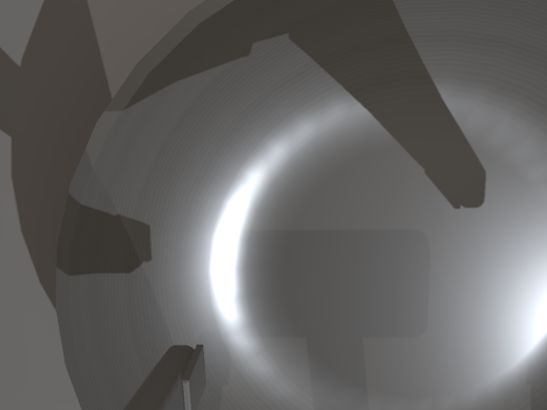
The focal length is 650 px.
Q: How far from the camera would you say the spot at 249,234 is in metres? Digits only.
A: 0.174
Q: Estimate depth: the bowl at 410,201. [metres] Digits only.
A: 0.167
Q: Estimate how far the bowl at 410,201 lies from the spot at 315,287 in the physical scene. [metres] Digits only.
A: 0.035
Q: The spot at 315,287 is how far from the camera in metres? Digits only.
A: 0.177
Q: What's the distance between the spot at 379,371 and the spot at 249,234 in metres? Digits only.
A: 0.054
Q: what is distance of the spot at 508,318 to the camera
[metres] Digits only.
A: 0.174
